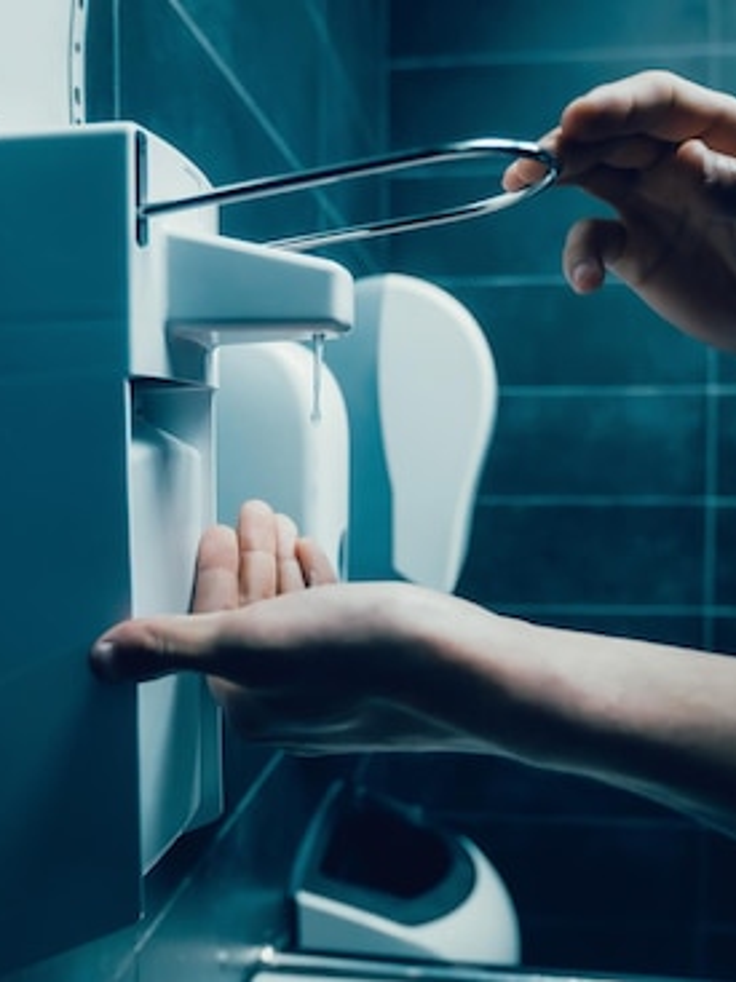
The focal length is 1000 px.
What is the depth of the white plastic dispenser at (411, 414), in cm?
110.4
